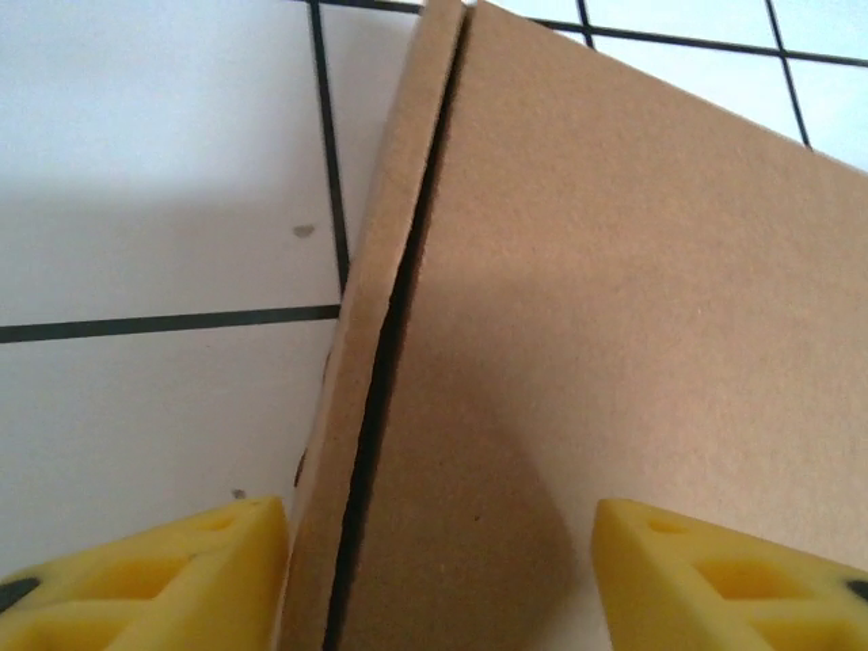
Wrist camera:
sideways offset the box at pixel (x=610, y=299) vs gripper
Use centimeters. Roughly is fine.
4 cm right
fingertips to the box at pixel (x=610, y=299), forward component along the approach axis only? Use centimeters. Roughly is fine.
Approx. 4 cm
